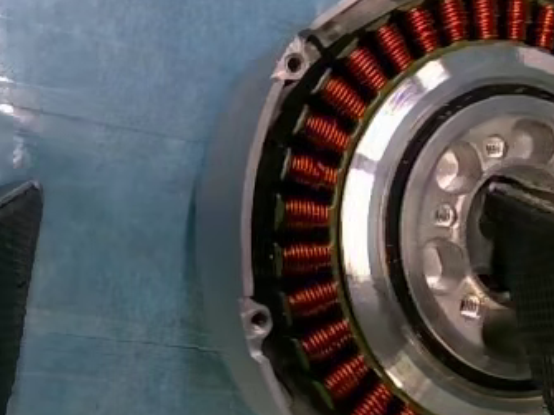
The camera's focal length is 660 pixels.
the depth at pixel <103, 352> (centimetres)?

10.9 cm.

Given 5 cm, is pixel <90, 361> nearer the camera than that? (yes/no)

No.

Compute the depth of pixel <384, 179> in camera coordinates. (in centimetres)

9.9 cm.

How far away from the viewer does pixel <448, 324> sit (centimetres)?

10.2 cm.

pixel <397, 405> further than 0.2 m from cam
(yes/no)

No.

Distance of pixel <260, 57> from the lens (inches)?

4.7 in.

